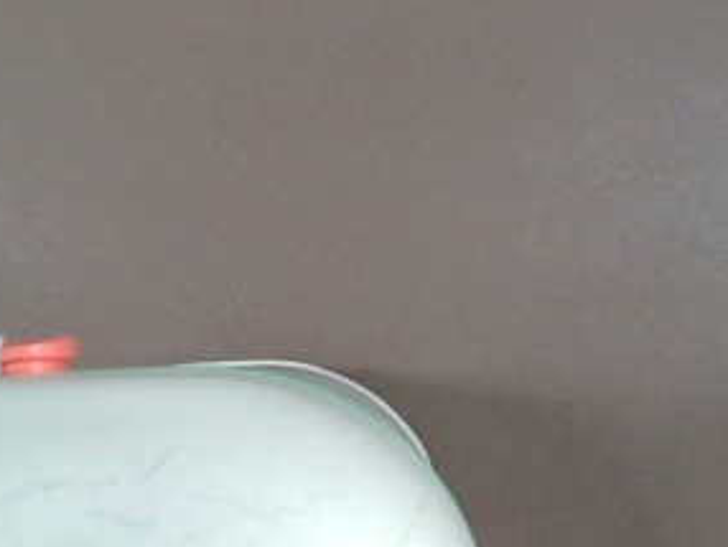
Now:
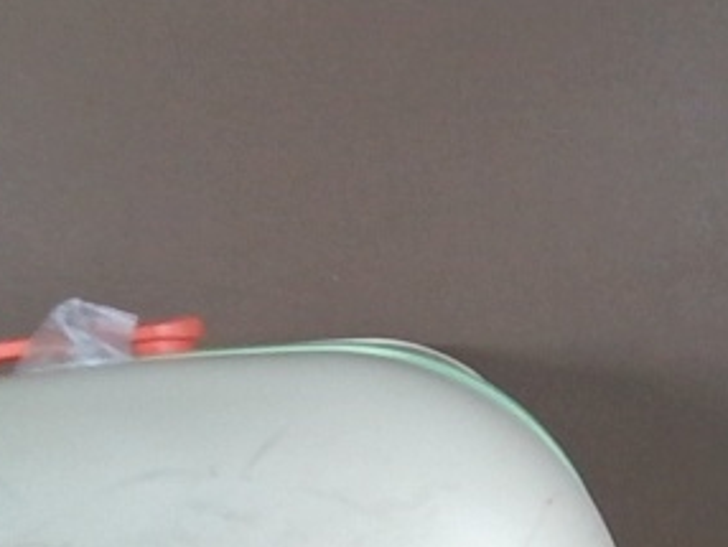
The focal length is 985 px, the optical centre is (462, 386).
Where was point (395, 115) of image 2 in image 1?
[305, 136]
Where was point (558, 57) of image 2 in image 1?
[469, 82]
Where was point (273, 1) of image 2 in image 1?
[182, 17]
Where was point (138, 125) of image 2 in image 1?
[41, 139]
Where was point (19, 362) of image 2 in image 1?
out of view
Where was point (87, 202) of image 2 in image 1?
out of view
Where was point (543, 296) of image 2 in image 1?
[451, 320]
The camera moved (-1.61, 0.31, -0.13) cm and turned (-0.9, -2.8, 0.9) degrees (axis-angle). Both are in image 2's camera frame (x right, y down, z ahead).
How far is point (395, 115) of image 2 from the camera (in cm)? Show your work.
Same point in image 1: (305, 136)
Lens distortion: small
With the camera's turn undone = (305, 136) rotated by (0.9, 2.8, -0.9) degrees = (349, 123)
Shift in x = 349 - 395 = -46 px
Pixels from centre = 349 - 462 = -113 px
Depth = (focal length * move right - pixels from centre * move ahead) / shift = (985 * (-1.61) - (-113) * (-0.13)) / (-46) = (-1585.85 - 14.69) / (-46) = -1600.54 / (-46) = 34.8 cm
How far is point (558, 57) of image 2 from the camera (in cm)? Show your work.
Same point in image 1: (469, 82)
Lens distortion: small
With the camera's turn undone = (469, 82) rotated by (0.9, 2.8, -0.9) degrees = (512, 64)
Shift in x = 512 - 558 = -46 px
Pixels from centre = 512 - 462 = 50 px
Depth = (focal length * move right - pixels from centre * move ahead) / shift = (985 * (-1.61) - 50 * (-0.13)) / (-46) = (-1585.85 - (-6.5)) / (-46) = -1579.35 / (-46) = 34.3 cm
